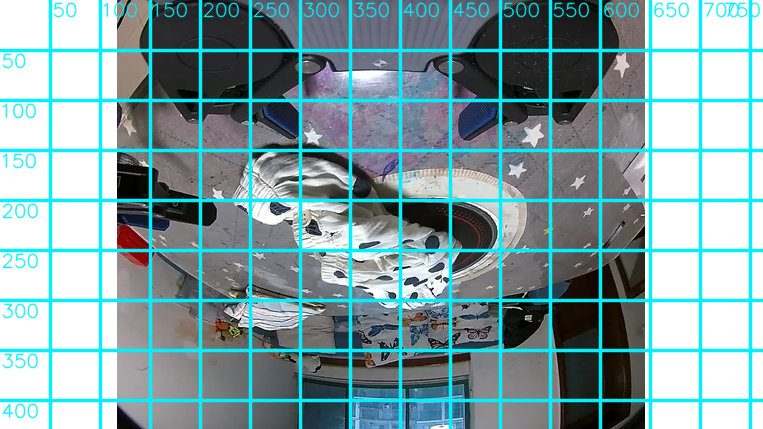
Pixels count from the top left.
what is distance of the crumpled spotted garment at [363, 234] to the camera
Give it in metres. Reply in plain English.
I'd say 0.20 m.
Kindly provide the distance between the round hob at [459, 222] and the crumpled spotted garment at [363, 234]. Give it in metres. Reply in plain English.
My estimate is 0.14 m.
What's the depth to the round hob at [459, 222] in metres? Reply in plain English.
Maybe 0.29 m.
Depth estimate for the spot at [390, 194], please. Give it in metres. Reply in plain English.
0.25 m.
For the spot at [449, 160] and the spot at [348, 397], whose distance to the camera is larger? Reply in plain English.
The spot at [348, 397], I'd say.
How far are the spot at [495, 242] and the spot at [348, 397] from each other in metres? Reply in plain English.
Somewhere around 3.10 m.
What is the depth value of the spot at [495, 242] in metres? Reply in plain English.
0.33 m or so.
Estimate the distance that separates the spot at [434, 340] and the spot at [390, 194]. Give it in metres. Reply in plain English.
They're about 1.86 m apart.
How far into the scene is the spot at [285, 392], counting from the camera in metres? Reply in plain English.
Somewhere near 2.12 m.
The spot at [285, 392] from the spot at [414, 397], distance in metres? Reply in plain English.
Around 1.54 m.
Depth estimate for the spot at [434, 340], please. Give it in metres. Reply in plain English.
Maybe 1.66 m.
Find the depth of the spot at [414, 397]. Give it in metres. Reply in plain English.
It's 2.12 m away.
